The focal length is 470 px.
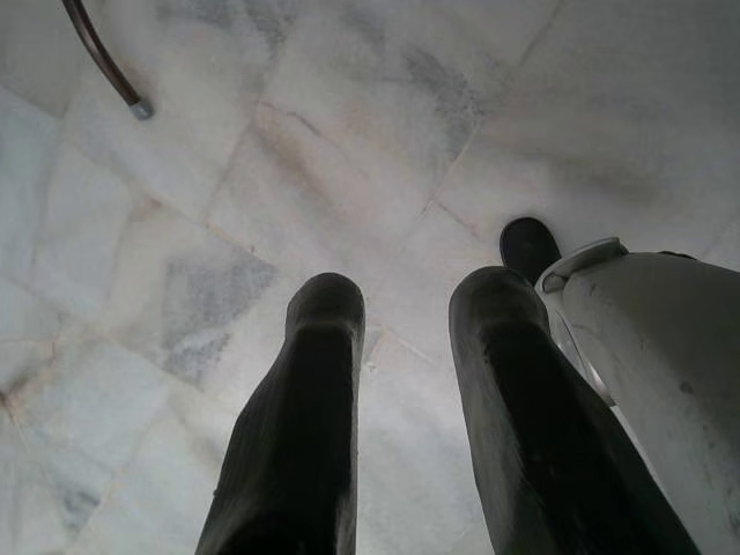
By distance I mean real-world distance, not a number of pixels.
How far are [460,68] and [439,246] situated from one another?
0.723 feet

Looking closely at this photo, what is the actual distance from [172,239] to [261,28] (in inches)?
12.35

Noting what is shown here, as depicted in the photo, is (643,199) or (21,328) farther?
(21,328)

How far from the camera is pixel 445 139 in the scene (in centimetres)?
58.5

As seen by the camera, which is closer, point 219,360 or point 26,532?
point 219,360

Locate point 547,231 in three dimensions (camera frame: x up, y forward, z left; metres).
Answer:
(0.054, 0.568, -0.210)

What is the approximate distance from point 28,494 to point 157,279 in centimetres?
49.1

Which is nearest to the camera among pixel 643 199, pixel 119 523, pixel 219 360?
pixel 643 199

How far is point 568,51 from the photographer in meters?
0.557

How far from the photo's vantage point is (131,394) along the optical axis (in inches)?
29.32

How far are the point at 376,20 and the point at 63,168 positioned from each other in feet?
1.647

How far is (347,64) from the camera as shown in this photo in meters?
0.599

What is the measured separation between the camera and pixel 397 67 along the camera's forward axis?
0.590m

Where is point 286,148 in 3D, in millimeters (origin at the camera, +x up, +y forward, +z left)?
(169, 624, 116)

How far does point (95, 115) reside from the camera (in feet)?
2.196

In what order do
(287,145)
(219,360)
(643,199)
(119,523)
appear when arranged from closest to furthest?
(643,199) → (287,145) → (219,360) → (119,523)

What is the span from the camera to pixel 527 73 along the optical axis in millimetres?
567

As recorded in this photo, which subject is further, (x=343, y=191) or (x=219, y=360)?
(x=219, y=360)

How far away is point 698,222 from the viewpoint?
1.801 feet

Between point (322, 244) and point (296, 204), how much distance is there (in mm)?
64

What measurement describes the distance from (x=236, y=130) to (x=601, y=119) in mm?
463

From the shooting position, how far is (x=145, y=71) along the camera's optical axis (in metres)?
0.643

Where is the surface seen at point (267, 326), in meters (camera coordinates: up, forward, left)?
(-0.072, 0.675, 0.151)
